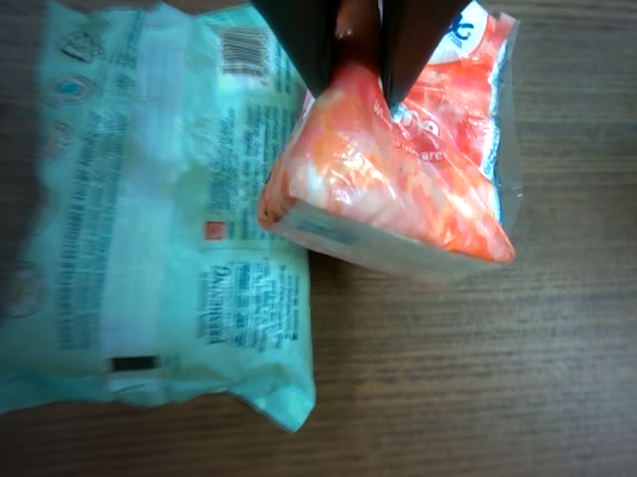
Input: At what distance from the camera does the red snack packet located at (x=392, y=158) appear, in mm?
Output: 79mm
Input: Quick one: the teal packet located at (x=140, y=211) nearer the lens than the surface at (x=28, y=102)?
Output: yep
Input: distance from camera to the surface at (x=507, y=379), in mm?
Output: 136mm
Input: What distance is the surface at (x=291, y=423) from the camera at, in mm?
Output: 113mm
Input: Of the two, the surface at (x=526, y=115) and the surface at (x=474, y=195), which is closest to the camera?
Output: the surface at (x=474, y=195)
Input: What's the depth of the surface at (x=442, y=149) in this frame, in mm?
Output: 86mm
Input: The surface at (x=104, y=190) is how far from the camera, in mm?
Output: 111mm
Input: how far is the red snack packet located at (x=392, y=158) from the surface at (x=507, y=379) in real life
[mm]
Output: 96mm
